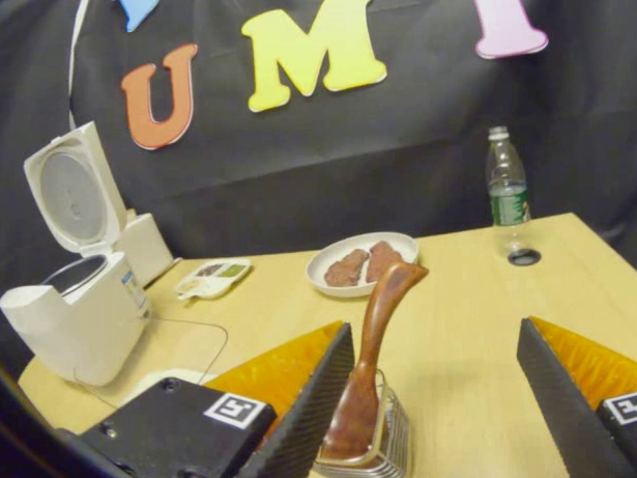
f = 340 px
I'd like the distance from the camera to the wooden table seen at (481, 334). 342 millimetres.
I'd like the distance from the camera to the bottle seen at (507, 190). 439 millimetres.
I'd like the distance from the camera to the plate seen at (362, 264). 589 millimetres.
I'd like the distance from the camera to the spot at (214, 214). 877 millimetres.
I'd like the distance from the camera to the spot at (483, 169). 656 millimetres.
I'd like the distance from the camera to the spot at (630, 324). 231 millimetres.
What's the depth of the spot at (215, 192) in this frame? 851 millimetres.
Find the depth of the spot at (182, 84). 770 millimetres.
